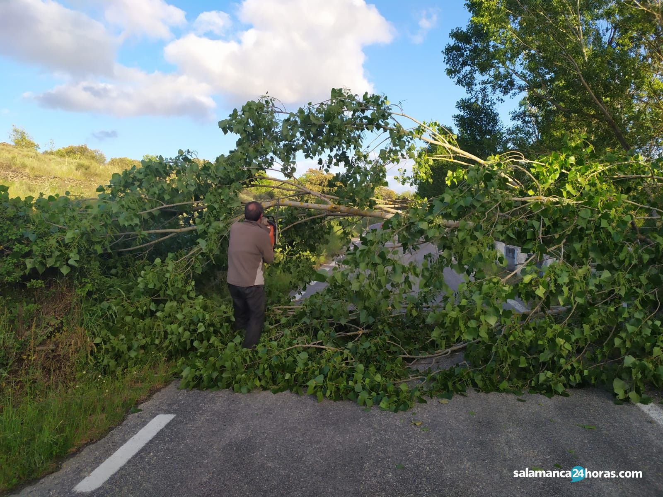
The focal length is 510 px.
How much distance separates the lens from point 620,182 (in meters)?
6.23

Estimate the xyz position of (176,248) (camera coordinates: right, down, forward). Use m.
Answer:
(-2.38, 0.00, 7.77)

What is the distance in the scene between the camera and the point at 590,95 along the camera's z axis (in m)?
15.3

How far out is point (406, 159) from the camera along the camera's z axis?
7367 mm

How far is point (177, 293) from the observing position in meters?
6.08

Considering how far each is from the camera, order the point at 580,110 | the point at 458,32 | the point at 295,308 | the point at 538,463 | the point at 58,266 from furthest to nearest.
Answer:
the point at 458,32 → the point at 580,110 → the point at 295,308 → the point at 58,266 → the point at 538,463

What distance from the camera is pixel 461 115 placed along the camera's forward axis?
21172 millimetres

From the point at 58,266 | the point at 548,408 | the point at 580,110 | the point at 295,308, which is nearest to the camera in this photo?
the point at 548,408

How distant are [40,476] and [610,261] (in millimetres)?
5410

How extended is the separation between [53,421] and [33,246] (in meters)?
2.26

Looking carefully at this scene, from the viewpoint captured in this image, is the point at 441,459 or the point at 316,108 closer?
the point at 441,459

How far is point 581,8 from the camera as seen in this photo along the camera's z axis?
16797 mm

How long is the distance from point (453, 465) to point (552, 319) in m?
2.33

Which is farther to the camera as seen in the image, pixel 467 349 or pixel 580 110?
pixel 580 110

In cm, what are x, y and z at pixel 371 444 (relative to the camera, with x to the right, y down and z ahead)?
(30, 151, 389)

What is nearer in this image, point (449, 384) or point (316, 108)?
point (449, 384)

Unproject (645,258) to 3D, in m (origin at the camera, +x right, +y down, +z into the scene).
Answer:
(3.14, 0.10, 5.07)

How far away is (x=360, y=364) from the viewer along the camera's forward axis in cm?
514

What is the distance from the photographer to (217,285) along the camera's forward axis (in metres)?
7.91

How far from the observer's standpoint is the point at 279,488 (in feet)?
10.7

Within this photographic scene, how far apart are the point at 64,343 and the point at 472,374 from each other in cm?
439

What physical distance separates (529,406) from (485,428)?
771 millimetres

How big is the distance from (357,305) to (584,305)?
7.60 feet
